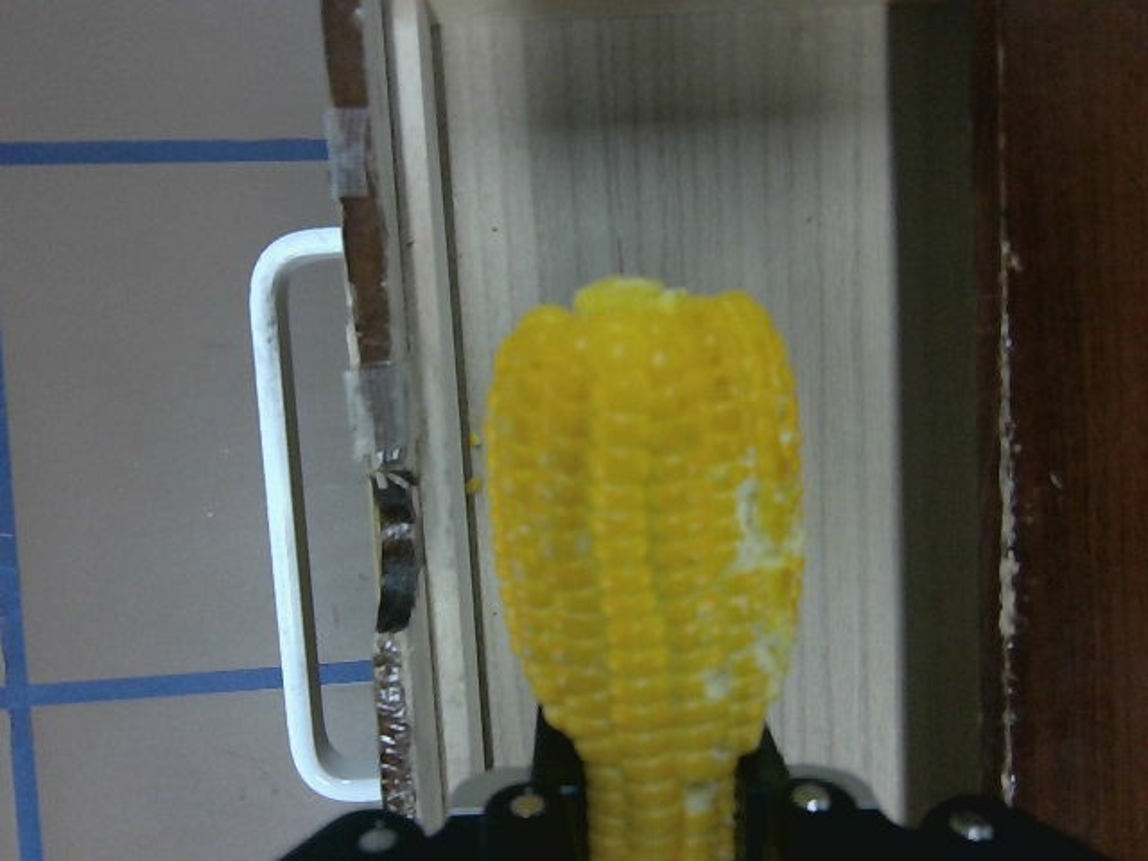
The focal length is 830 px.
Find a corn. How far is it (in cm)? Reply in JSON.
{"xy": [643, 438], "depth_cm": 11.6}
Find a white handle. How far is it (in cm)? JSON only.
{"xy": [345, 779], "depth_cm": 24.7}
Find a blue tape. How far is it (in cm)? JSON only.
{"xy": [22, 153], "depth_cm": 35.9}
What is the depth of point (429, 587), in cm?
22.4
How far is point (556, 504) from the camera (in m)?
0.119
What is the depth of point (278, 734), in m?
0.389
